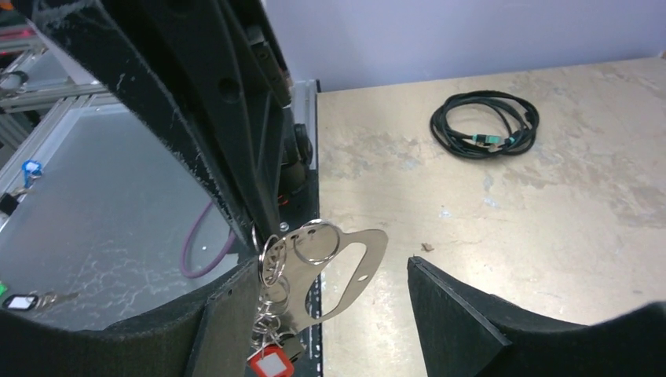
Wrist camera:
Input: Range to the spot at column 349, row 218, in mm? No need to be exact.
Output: Roughly 500 mm.
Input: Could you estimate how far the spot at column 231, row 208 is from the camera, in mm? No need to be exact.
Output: Roughly 151 mm from the viewpoint.
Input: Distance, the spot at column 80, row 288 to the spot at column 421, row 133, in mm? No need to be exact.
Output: 568 mm or so.
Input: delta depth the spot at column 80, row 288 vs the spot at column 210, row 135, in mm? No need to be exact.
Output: 316 mm farther.
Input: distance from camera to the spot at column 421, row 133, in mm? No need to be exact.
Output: Looks like 603 mm.
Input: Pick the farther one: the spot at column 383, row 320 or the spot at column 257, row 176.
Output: That's the spot at column 383, row 320.
